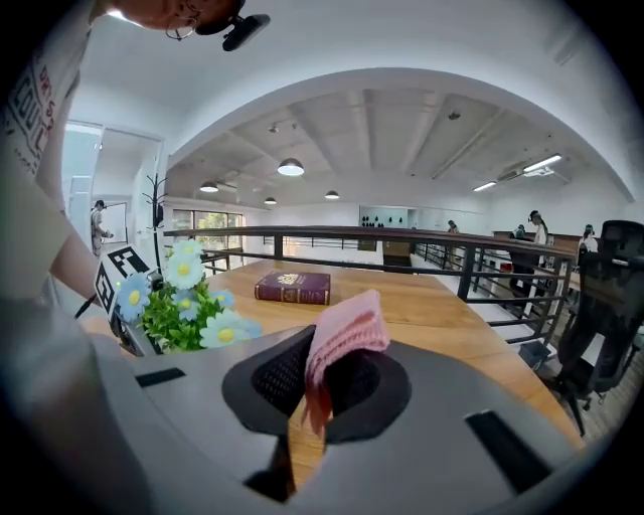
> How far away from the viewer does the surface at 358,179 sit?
202.3 in
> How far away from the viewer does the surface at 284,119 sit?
101.1 in
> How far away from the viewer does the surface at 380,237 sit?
32.8 in
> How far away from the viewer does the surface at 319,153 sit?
157.5 in
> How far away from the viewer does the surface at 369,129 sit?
117.0 in
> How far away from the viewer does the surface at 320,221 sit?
238.3 in
